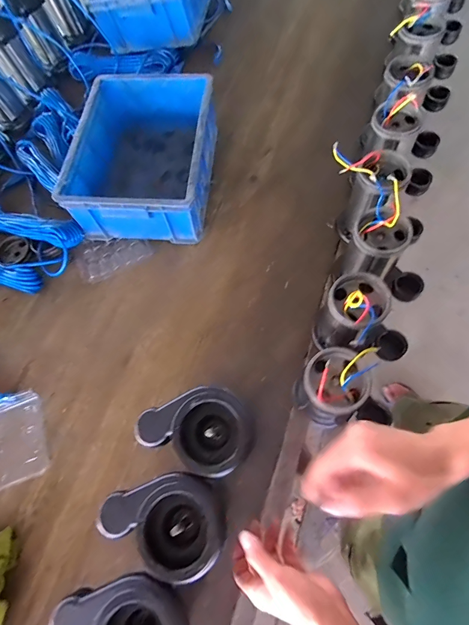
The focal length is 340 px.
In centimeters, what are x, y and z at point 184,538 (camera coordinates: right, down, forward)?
(-6.8, 31.2, 47.1)

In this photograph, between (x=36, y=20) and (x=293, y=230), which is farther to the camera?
(x=36, y=20)

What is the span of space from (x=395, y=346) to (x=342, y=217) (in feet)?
1.019

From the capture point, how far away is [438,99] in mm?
867

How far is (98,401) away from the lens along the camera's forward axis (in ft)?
2.387

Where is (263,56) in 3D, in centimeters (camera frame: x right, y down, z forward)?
(9.0, -79.4, 106.0)

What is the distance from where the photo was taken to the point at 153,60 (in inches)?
41.67

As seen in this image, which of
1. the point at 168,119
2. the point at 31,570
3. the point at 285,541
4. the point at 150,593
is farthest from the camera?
the point at 168,119

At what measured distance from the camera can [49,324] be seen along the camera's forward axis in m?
0.790

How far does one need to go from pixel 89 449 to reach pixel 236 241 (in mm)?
554

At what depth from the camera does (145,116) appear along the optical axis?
92.5cm

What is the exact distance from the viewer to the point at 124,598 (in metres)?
0.430

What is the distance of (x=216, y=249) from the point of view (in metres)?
0.831

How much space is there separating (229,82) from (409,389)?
127.6cm

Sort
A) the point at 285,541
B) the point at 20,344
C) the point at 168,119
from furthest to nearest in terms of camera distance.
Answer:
the point at 168,119 > the point at 20,344 > the point at 285,541

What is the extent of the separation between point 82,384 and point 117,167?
0.565 meters

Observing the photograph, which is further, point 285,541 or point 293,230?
point 293,230

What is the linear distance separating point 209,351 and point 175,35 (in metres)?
0.962

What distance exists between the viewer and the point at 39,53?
1102 millimetres

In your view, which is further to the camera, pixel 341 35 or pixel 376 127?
pixel 341 35

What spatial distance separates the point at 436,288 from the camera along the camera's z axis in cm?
155.6

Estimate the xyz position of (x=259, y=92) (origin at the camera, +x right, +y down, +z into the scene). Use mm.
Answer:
(74, -654, 1016)

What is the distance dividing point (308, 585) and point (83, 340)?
0.623 meters
